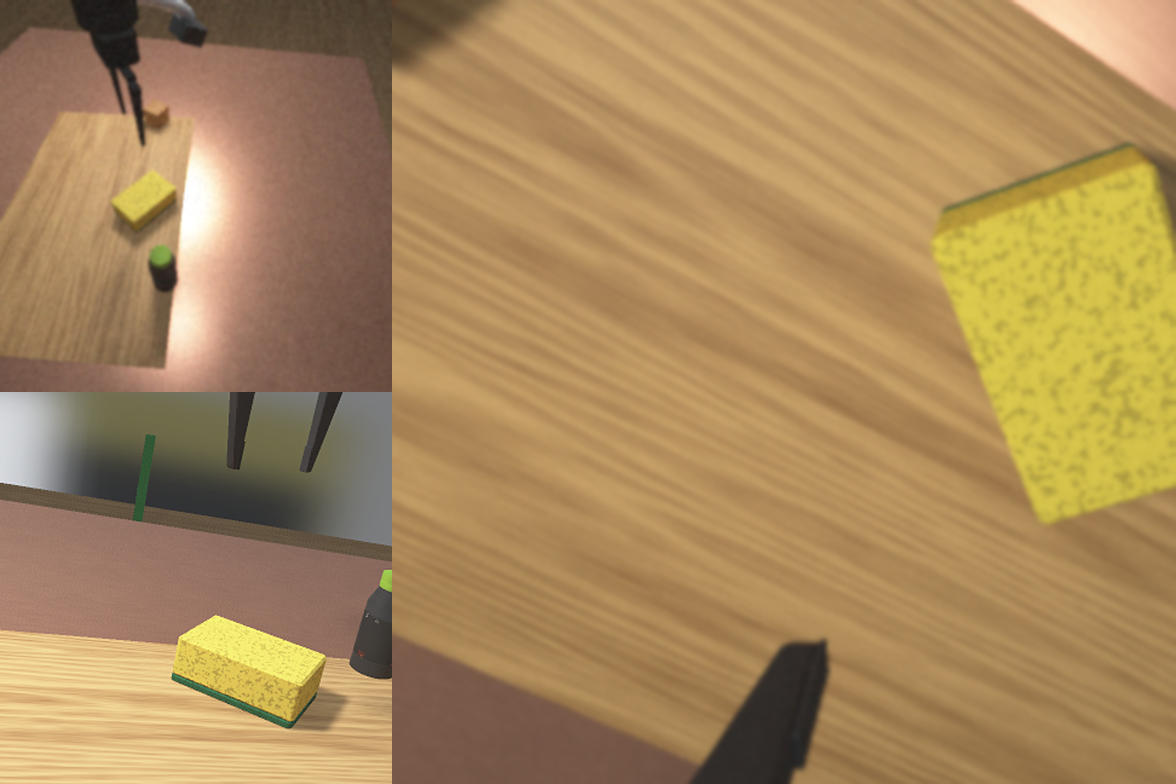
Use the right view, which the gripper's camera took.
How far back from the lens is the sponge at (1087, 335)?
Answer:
247 millimetres
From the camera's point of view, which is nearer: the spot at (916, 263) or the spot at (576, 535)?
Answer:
The spot at (916, 263)
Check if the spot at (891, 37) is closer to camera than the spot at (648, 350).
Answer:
Yes
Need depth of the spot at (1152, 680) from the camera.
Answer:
343 millimetres
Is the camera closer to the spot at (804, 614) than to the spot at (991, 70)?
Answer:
No
